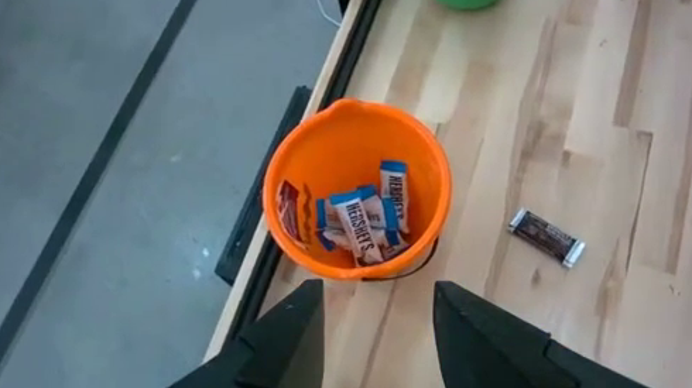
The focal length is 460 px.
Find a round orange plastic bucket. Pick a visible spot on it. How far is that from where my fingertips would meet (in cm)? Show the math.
Where the fingertips would meet: at (381, 300), depth ≈ 11.0 cm
Round orange plastic bucket: at (329, 154), depth ≈ 47.9 cm
Forward = object depth - fingertip depth = 47.9 - 11.0 = 36.9 cm
Right of the fingertips ≈ -1.9 cm
Down from the fingertips ≈ -8.8 cm
Total distance = √(forward² + right² + down²) = √(36.9² + (-1.9)² + (-8.8)²) = 38.0 cm
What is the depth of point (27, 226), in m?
1.668
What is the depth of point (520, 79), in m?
0.562
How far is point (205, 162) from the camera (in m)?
1.609
